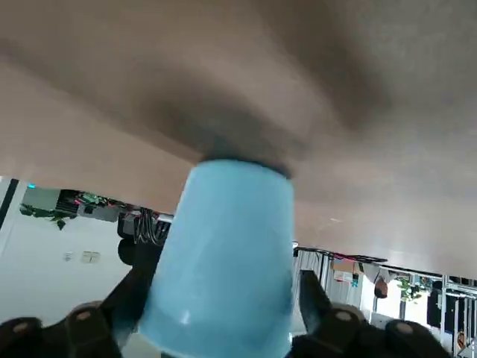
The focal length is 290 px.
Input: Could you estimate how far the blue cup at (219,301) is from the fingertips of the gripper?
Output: 2.0 inches away.
